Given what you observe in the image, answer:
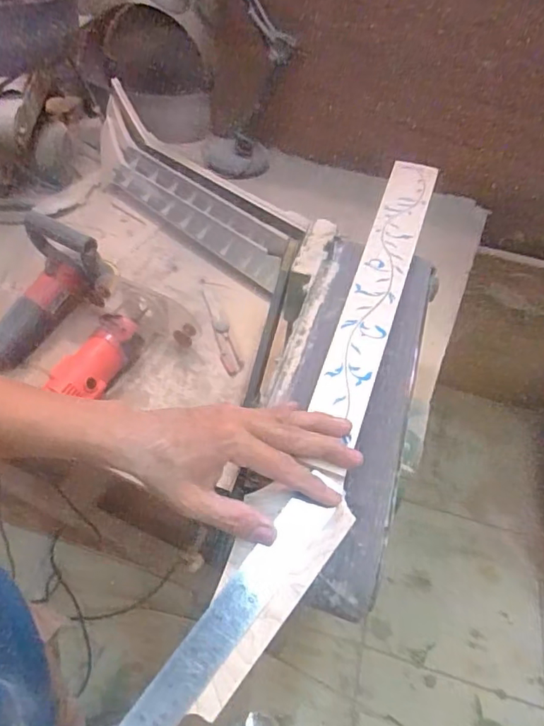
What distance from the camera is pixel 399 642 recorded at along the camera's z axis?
4.136ft

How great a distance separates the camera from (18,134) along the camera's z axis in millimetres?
801

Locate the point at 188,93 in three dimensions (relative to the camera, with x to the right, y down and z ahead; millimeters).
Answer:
(-210, -630, 1204)

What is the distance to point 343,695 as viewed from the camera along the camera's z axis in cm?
117.0

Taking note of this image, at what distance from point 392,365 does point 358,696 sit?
98.8 cm

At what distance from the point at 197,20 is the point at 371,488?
109.7 cm

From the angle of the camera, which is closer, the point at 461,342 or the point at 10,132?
the point at 10,132

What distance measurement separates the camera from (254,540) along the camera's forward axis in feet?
1.224

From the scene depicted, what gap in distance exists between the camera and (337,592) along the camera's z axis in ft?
1.260

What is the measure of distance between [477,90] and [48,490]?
1.229 meters

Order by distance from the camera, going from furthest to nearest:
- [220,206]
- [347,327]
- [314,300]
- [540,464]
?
[540,464] → [220,206] → [314,300] → [347,327]

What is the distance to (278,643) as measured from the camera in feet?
3.887

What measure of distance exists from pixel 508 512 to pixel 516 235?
717 mm

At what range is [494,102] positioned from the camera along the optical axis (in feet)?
3.498

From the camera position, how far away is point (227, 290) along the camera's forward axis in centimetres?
93.4

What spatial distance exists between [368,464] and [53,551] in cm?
108.7

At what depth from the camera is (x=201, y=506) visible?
362 millimetres

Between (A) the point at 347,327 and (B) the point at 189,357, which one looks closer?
(A) the point at 347,327

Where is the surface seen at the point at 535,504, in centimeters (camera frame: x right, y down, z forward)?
(66.3, 36.9, 147.5)

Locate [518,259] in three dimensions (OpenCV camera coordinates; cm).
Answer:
(48.2, -21.3, 114.5)

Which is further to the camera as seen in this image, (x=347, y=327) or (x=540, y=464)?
(x=540, y=464)

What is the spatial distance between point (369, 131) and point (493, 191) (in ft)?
0.990

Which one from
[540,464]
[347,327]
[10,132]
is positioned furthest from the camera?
[540,464]
